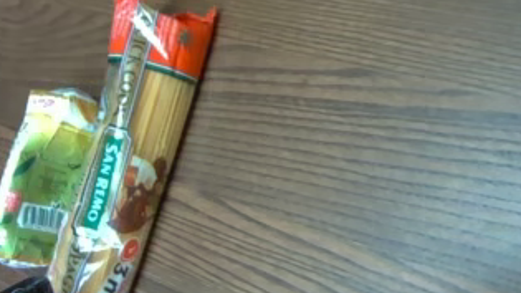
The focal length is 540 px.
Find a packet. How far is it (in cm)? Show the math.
Location: (57, 131)
Endpoints: (7, 263), (73, 90)
Size in the image = sqrt((73 - 7)^2 + (263 - 90)^2) = 185 px
Physical size ≈ 13.4 cm
Depth = focal length * physical size / size in the image = 540 * 13.4 / 185 = 39.1 cm
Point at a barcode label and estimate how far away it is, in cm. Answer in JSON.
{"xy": [38, 217], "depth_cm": 39.7}
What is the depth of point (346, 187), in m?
0.37
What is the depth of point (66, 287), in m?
0.36
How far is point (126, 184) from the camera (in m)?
0.38
